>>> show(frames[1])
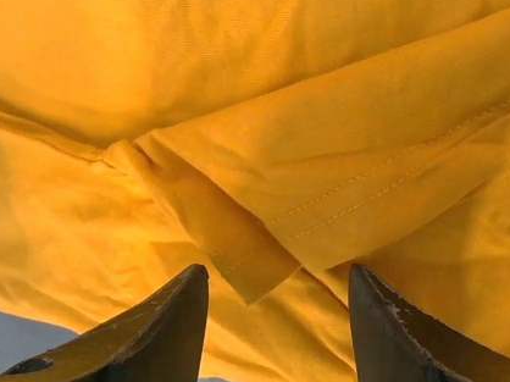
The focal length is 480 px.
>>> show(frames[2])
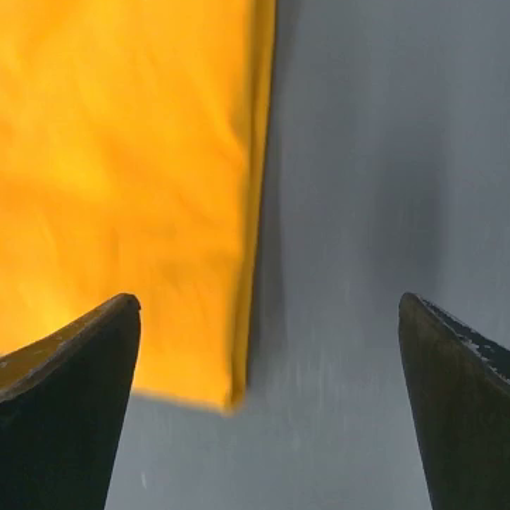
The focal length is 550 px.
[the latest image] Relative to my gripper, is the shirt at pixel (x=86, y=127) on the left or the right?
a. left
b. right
a. left
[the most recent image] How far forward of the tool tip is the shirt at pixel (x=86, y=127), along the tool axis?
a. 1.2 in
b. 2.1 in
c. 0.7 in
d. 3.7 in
d. 3.7 in
